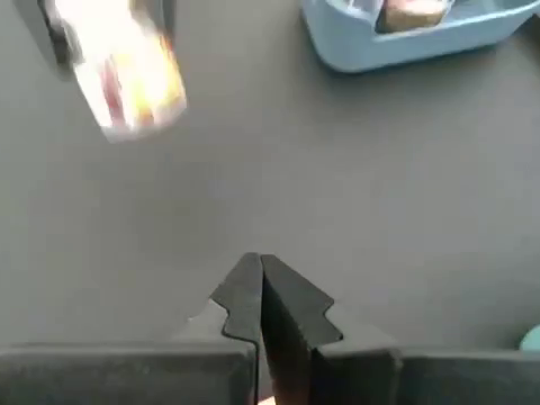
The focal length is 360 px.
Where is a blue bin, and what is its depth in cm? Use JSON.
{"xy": [357, 50], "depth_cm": 29.7}
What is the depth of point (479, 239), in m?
0.271
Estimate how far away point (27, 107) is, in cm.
34.7
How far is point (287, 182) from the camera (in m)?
0.300
